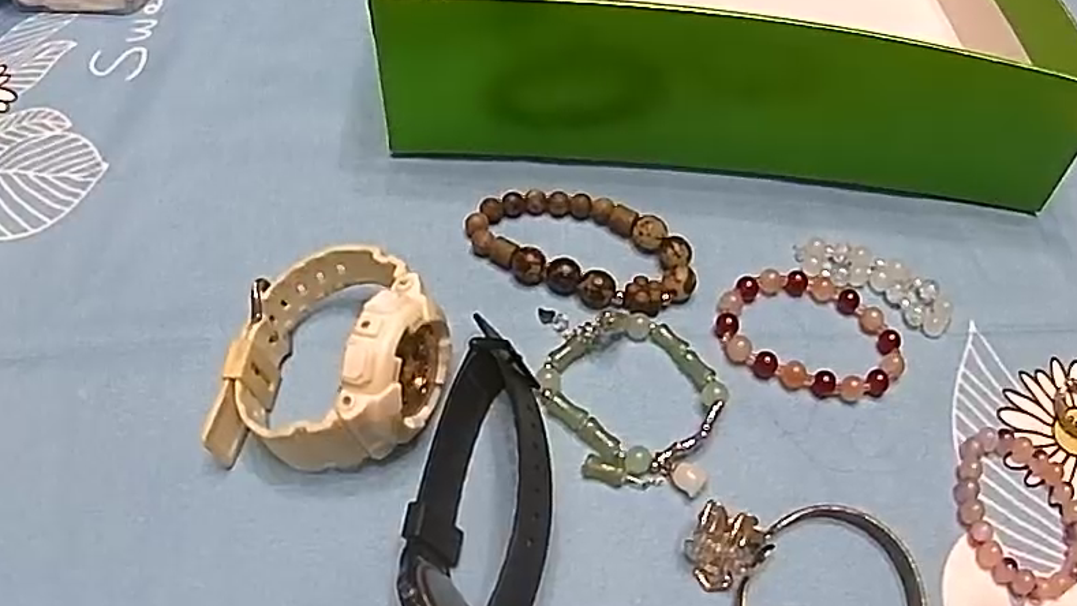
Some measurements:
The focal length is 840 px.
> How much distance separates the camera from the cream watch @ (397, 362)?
22.0 cm
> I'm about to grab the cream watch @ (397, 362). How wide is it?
6.2 cm
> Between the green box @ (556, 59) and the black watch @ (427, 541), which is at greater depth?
the green box
